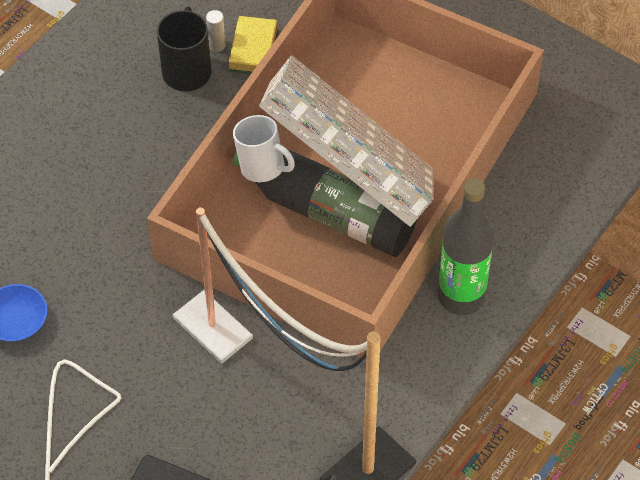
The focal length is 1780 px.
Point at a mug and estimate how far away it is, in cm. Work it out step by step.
Position in the image: (260, 149)
Edge pixels: (247, 117), (273, 178)
Span in pixels = √((273 − 247)² + (178 − 117)²) = 66 px
Actual span ≈ 10.6 cm
Distance = focal length × actual span ÷ span in pixels = 1780 × 10.6 ÷ 66 = 285.9 cm
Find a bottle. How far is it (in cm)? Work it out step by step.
Position in the image: (466, 253)
Edge pixels: (443, 244), (491, 249)
Span in pixels = √((491 − 443)² + (249 − 244)²) = 48 px
Actual span ≈ 7.2 cm
Distance = focal length × actual span ÷ span in pixels = 1780 × 7.2 ÷ 48 = 267.0 cm
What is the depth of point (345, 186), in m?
2.840
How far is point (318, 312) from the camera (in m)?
2.727
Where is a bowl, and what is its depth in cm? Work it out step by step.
Position in the image: (20, 312)
Edge pixels: (23, 285), (23, 339)
Span in pixels = 339 − 285 = 54 px
Actual span ≈ 9.0 cm
Distance = focal length × actual span ÷ span in pixels = 1780 × 9.0 ÷ 54 = 296.7 cm
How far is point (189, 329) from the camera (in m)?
2.787
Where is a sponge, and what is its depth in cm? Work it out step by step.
Position in the image: (251, 43)
Edge pixels: (233, 41), (268, 49)
Span in pixels = √((268 − 233)² + (49 − 41)²) = 36 px
Actual span ≈ 6.3 cm
Distance = focal length × actual span ÷ span in pixels = 1780 × 6.3 ÷ 36 = 311.5 cm
